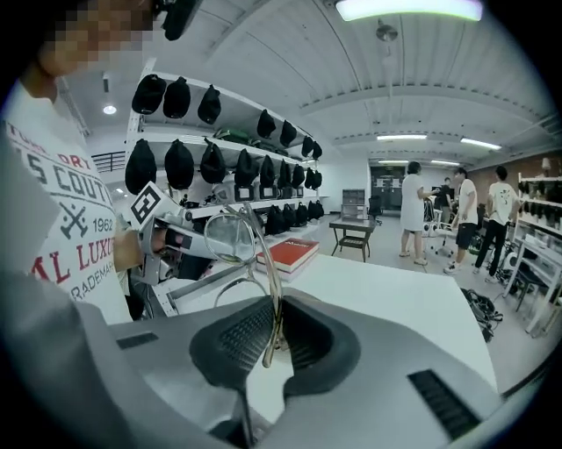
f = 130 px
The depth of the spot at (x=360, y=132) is 116.2 inches.
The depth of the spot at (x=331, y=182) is 188.1 inches.
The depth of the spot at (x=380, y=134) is 108.9 inches.
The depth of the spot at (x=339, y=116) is 90.6 inches.
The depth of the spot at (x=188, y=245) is 6.7 inches.
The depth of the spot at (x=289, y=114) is 87.1 inches.
